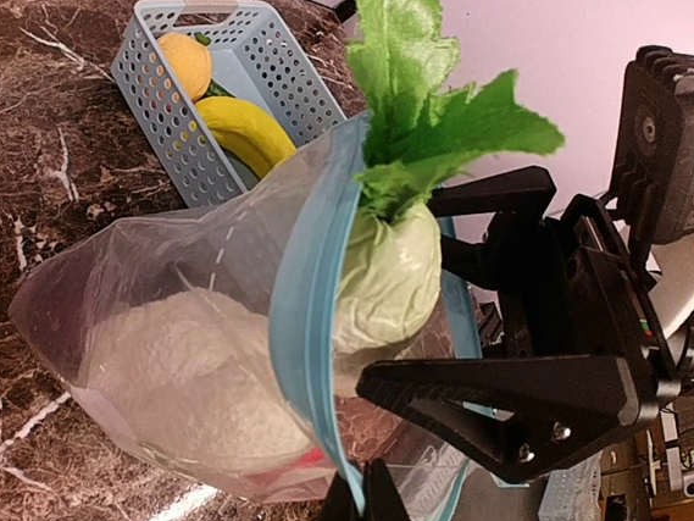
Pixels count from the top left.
Comparing point [300, 70] with point [572, 432], the object at greater depth is point [300, 70].
Looking through the camera, point [562, 411] is about 4 in away.
The distance from point [300, 70] to point [117, 129] is 9 in.
Going straight from point [316, 506] to point [562, 411] covers 13 in.
Point [672, 148] and point [572, 432] sit about 3 in from each other.
Of point [117, 129] and point [67, 445], the one farther from the camera is point [117, 129].
Point [316, 506] lies at roughly 14 in from the camera.
Point [672, 148] appears at a camera distance of 3 in.
